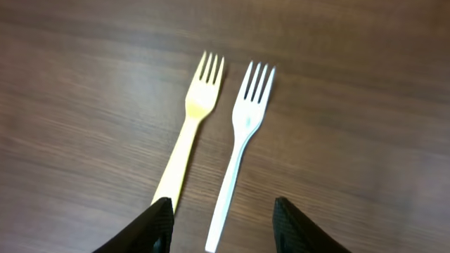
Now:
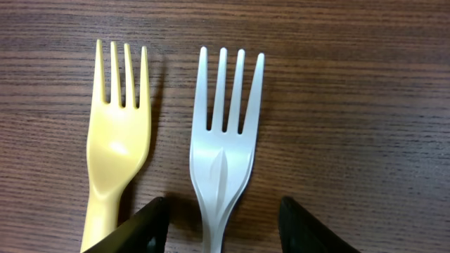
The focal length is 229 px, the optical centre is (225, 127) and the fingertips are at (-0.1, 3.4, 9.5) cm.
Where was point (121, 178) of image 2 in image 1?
[201, 115]
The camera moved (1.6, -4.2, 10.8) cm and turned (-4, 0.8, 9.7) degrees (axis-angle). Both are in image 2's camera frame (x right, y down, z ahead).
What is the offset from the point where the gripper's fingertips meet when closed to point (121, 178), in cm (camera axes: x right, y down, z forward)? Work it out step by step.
In image 1: (201, 115)
Lens distortion: small
Without the rotation = (201, 115) rotated by (4, -0.8, -9.7) degrees = (195, 103)
Parallax in y = 103 - 178 = -75 px
Pixels from centre = 103 - 127 = -24 px
Depth = (focal length · move down - pixels from centre · move ahead) / parallax = (229 · (-4.2) - (-24) · 10.8) / (-75) = (-961.8 - (-259.2)) / (-75) = -702.6 / (-75) = 9.4 cm
Right of the camera = (x - centre x) · depth / focal length = (121 - 225) · 9.4 / 229 = -4.3 cm
Down from the camera = (y - centre y) · depth / focal length = (178 - 127) · 9.4 / 229 = 2.1 cm
Offset = (right, down, depth) - fingertips = (-4.3, 2.1, 9.4) - (-0.1, 3.4, 9.5) = (-4.2, -1.3, -0.1) cm
Between the fingers? maybe
